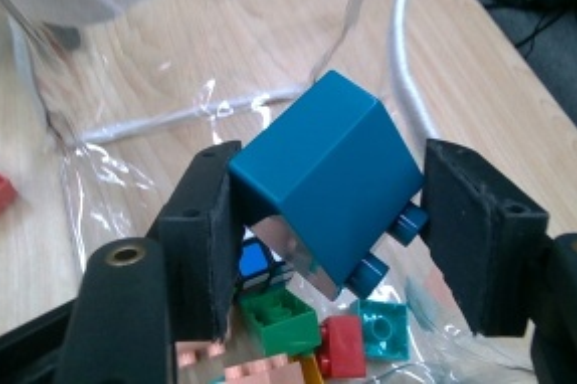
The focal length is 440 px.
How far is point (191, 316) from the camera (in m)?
0.069
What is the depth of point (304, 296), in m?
0.279
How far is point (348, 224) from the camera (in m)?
0.087
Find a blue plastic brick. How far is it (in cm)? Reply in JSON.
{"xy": [324, 171], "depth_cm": 8.2}
